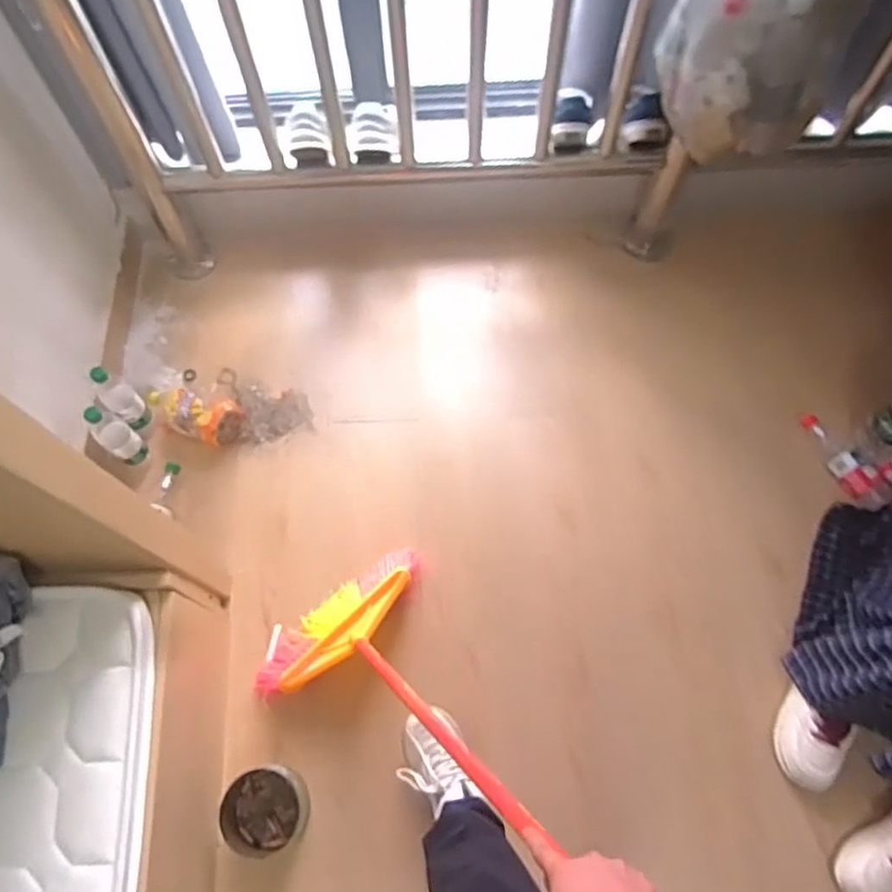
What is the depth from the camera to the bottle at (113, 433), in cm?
145.7
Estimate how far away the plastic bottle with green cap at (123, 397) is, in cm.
150.3
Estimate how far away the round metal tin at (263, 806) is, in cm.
124.9
